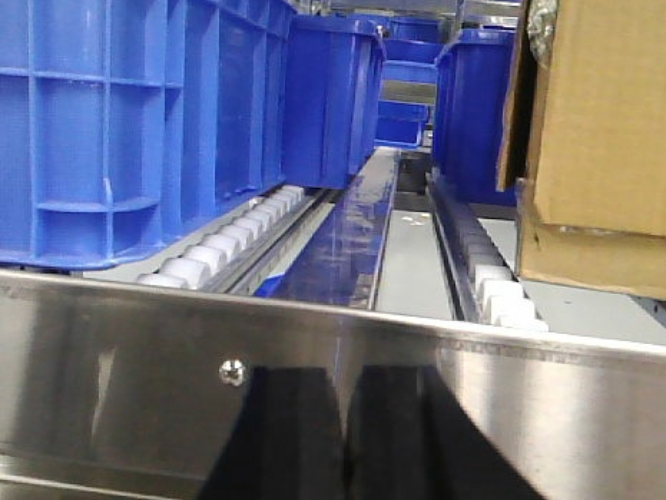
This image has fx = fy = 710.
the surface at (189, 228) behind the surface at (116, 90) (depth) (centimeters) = 10
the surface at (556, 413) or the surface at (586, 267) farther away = surface at (586, 267)
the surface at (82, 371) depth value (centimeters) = 24
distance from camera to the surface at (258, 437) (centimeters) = 9
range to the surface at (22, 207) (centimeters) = 31
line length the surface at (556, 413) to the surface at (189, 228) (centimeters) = 25
